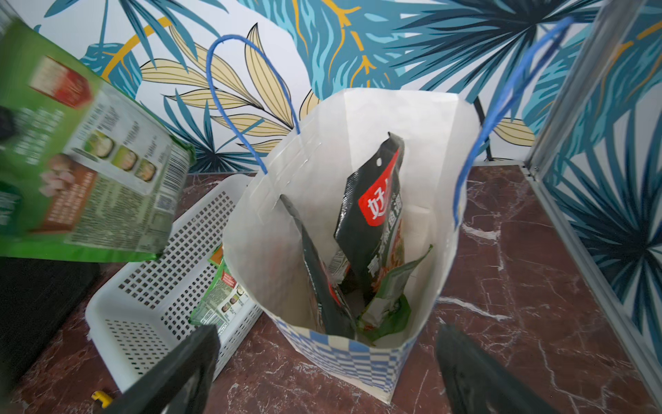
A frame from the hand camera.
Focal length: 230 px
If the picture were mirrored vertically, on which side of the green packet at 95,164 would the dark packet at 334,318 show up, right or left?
right
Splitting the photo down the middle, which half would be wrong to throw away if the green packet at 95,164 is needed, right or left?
left
